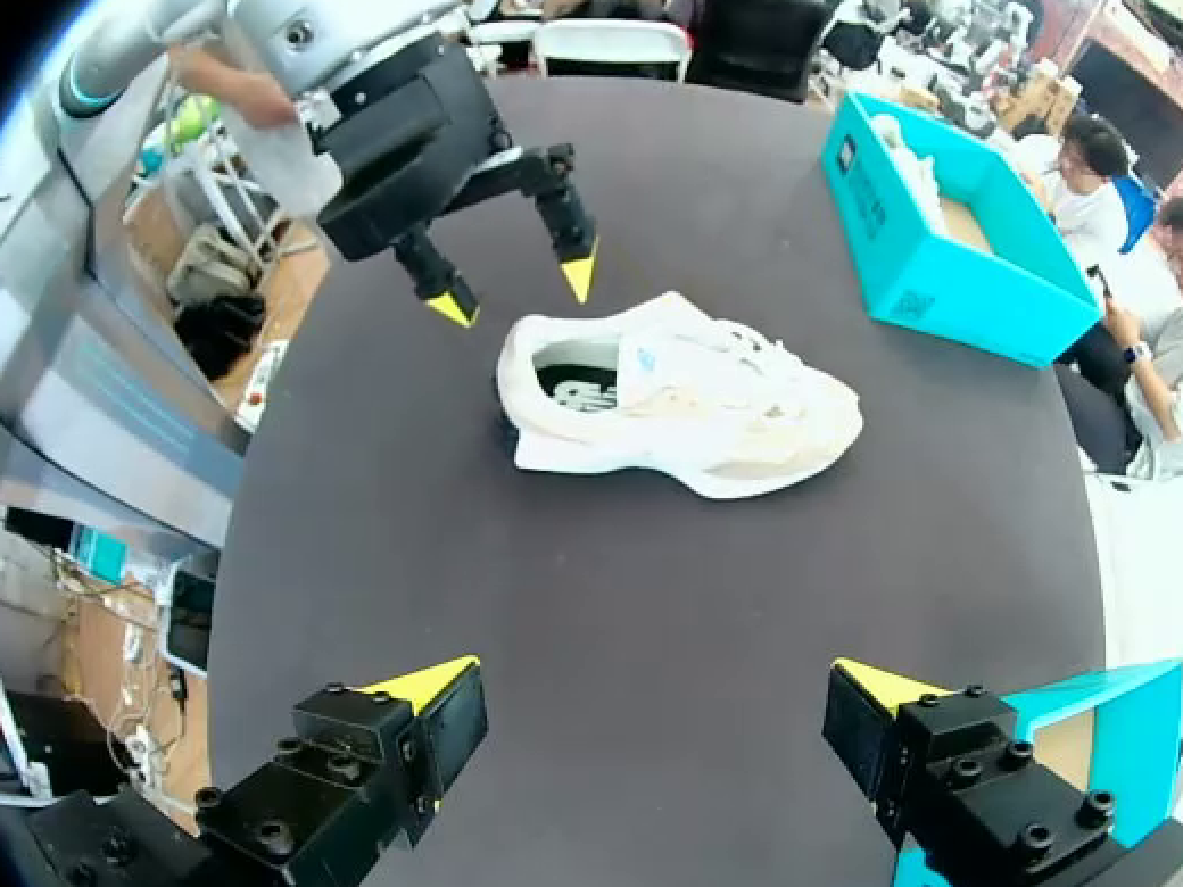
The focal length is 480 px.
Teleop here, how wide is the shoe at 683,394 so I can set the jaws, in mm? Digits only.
124
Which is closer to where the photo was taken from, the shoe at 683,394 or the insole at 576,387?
shoe
